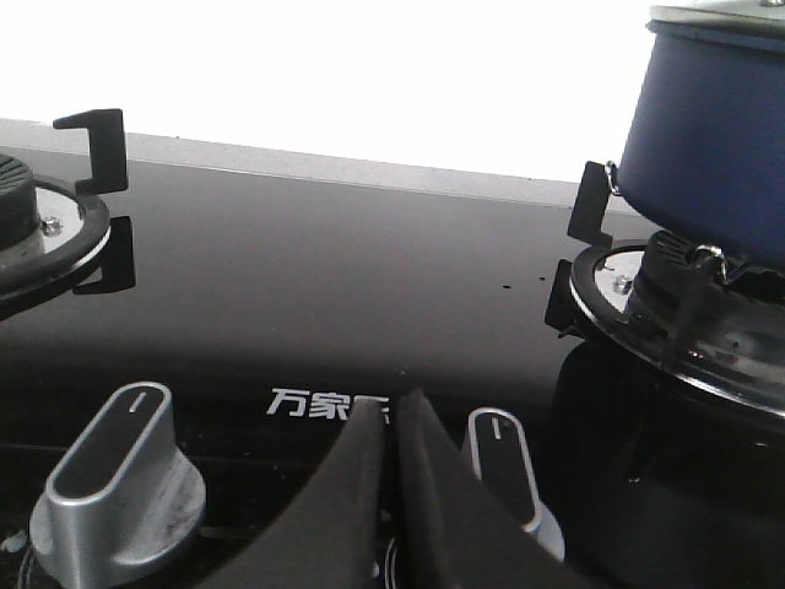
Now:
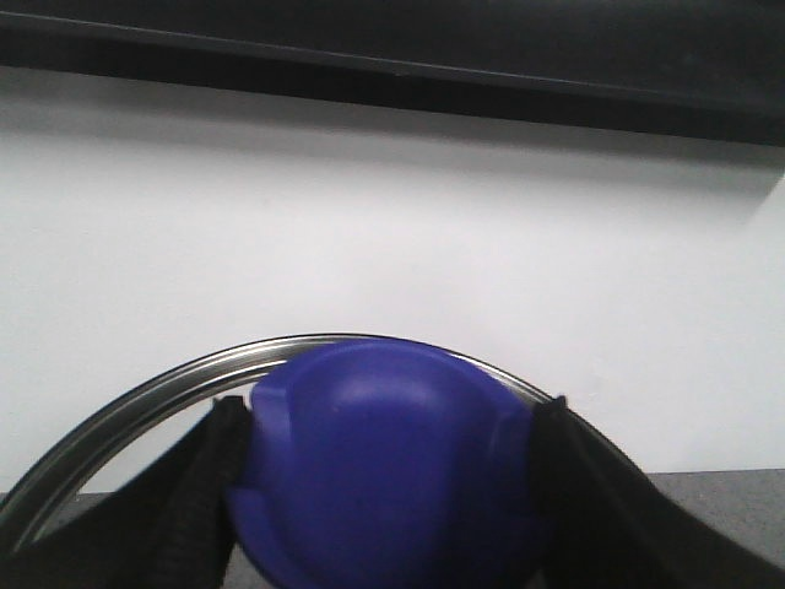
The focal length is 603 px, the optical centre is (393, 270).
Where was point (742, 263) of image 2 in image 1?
out of view
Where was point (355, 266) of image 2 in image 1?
out of view
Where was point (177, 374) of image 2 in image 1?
out of view
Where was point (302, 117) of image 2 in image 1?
out of view
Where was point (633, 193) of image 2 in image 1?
out of view
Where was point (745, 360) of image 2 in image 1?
out of view
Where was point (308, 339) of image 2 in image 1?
out of view
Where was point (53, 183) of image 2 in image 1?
out of view
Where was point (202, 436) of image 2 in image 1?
on the gripper
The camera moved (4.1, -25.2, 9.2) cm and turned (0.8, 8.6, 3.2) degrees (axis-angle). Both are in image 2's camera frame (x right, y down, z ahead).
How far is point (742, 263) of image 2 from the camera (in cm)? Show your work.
In image 1: out of view, so can't triangulate
Depth by eye ≈ 45.5 cm
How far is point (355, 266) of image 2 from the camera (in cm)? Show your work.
In image 1: out of view, so can't triangulate
Depth by eye ≈ 39.9 cm
